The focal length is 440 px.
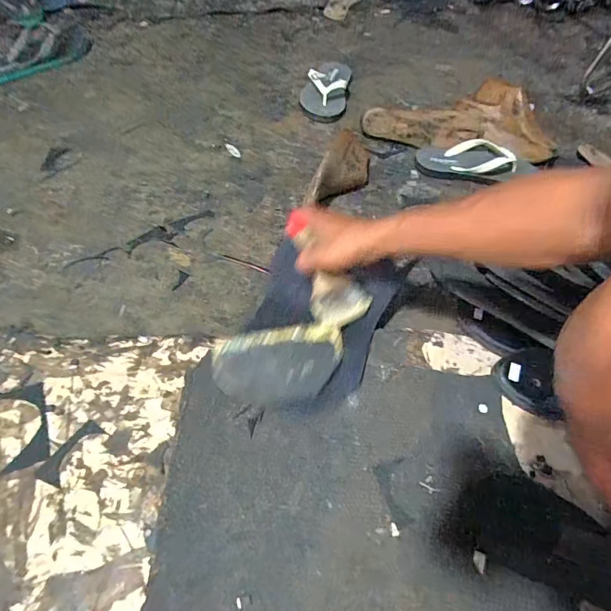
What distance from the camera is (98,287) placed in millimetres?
648

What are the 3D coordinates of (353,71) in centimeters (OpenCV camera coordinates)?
(12.4, -60.7, 113.3)

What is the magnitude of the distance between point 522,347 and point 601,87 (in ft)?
2.962

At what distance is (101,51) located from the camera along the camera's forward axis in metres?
1.088

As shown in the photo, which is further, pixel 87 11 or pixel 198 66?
pixel 87 11

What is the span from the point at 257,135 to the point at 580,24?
114.5 cm

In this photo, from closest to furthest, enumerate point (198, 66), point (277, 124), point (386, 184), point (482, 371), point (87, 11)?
point (482, 371) < point (386, 184) < point (277, 124) < point (198, 66) < point (87, 11)

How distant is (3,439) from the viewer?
0.502 metres

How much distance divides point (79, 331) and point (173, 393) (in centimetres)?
17.1

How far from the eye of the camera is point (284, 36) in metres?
1.225

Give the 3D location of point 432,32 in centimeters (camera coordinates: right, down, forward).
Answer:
(37.4, -80.5, 129.0)

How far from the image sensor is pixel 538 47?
1287 mm

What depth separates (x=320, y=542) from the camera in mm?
466

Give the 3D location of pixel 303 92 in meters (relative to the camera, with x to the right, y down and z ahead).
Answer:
(-0.005, -0.493, 1.013)

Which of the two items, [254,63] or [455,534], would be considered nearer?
[455,534]

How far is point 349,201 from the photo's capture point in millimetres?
808

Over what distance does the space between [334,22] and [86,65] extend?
724 millimetres

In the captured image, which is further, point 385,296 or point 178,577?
point 385,296

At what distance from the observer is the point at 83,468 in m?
0.490

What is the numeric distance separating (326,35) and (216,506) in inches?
50.03

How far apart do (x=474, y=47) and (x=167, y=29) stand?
896 millimetres

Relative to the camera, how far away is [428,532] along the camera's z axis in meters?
0.488

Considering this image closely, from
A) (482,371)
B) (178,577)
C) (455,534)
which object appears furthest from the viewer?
(482,371)
